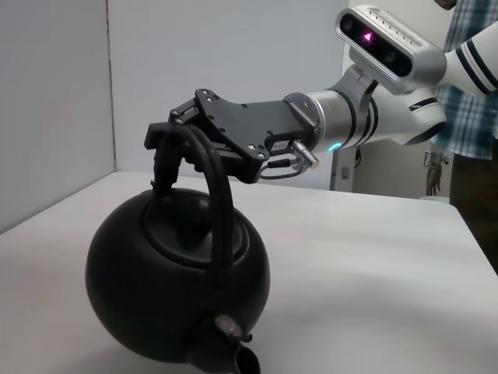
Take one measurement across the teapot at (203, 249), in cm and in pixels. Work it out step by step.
Actual size ≈ 11.9 cm
Edges: (94, 237), (267, 257)
Apparent size = √((267 − 94)² + (257 − 237)²) = 174 px
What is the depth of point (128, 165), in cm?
89.3
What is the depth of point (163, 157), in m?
0.310
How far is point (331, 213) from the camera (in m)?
0.717
